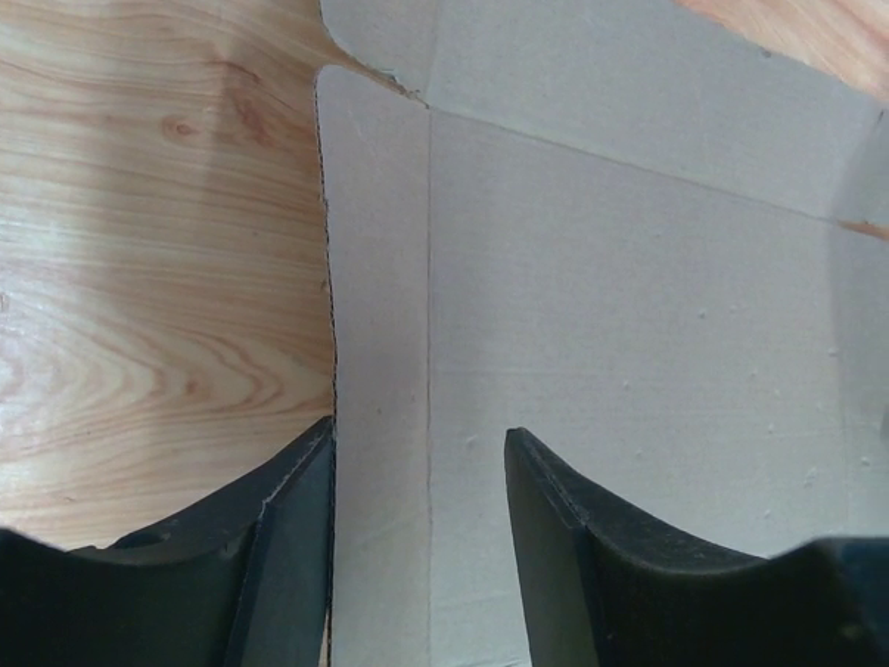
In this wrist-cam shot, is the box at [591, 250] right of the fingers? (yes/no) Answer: yes
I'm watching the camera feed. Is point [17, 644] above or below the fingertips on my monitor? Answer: below
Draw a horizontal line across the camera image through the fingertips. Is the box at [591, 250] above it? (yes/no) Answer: yes
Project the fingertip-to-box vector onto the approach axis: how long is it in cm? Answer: 9.8
